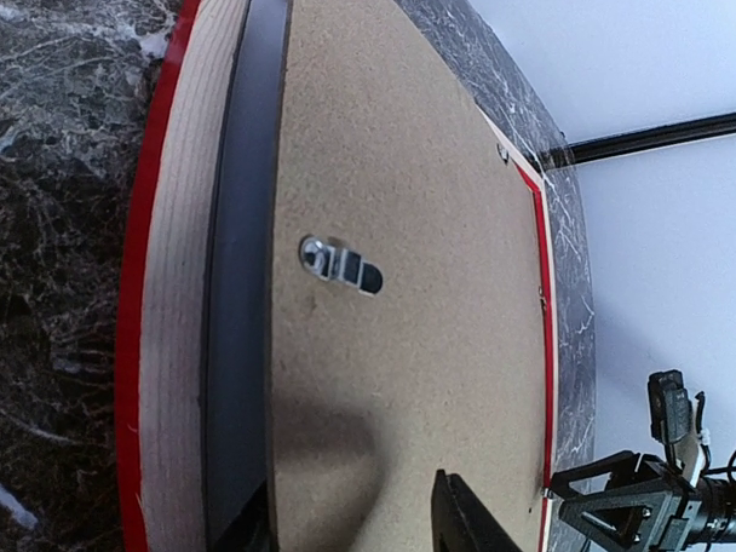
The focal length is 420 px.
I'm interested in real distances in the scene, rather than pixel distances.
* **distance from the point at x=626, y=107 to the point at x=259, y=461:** 75.3 cm
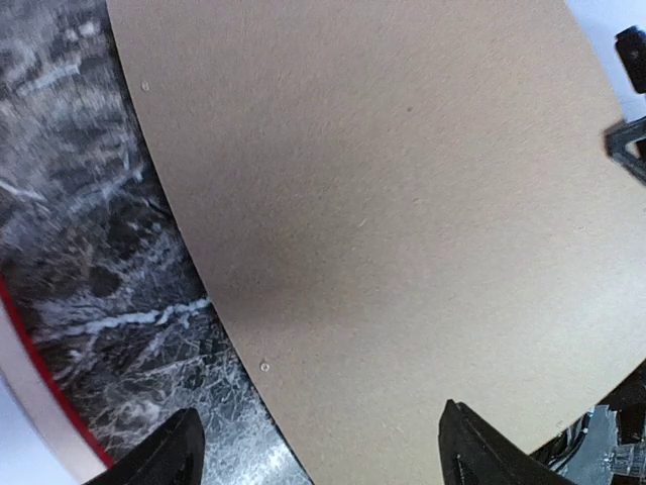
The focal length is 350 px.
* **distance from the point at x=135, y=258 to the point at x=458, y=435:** 16.1 cm
